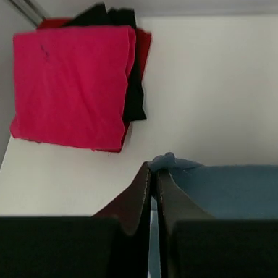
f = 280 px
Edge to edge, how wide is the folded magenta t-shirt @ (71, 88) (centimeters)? 17.2 centimeters
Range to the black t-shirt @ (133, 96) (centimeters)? 42.3 centimeters
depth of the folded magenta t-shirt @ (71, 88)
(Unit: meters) 0.397 meters
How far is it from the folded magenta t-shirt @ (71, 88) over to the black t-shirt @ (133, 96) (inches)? 3.5 inches
